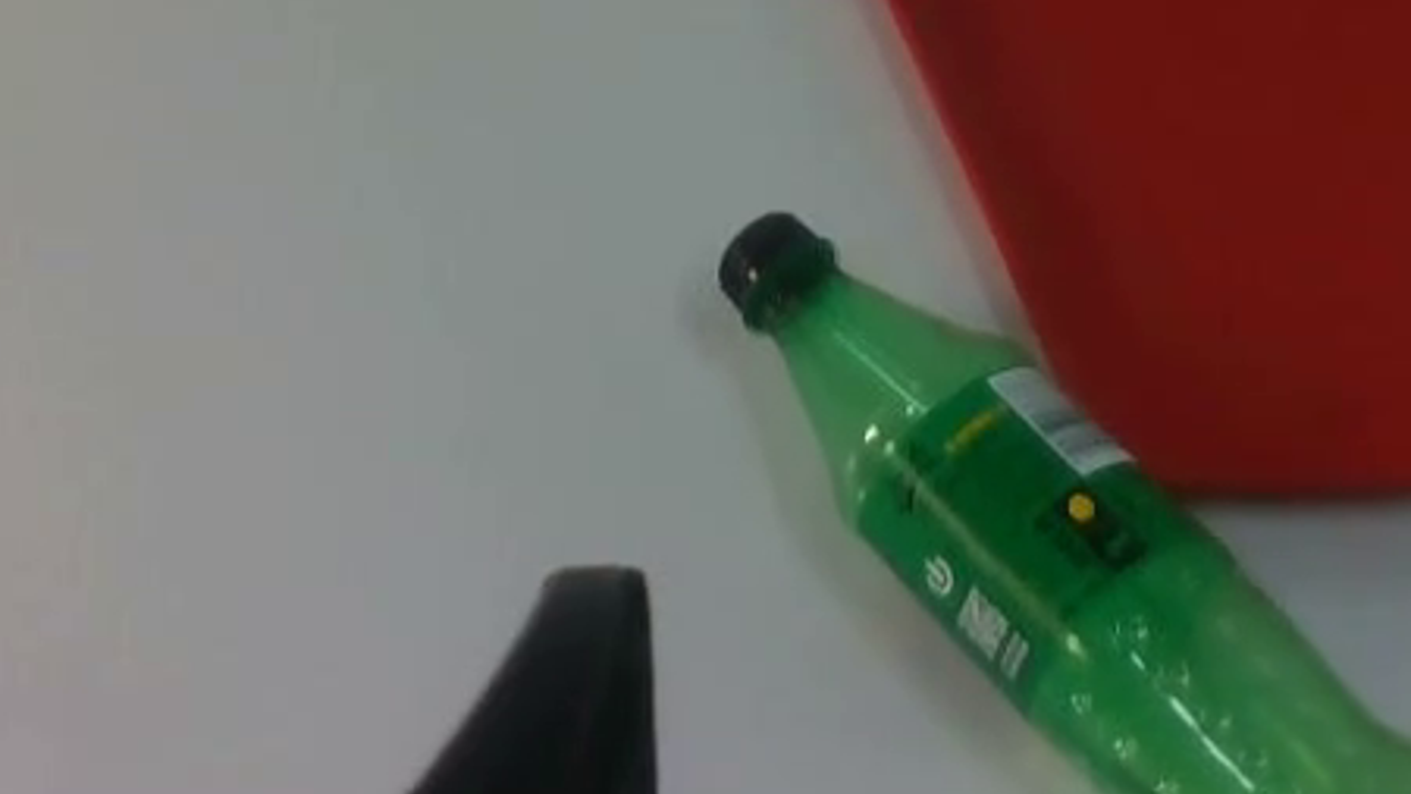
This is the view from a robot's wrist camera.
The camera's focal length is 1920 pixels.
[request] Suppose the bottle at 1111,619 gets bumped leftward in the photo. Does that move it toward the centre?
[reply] yes
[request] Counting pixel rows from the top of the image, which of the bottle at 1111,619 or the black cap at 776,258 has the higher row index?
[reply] the bottle
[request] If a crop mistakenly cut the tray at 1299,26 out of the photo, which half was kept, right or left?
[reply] left
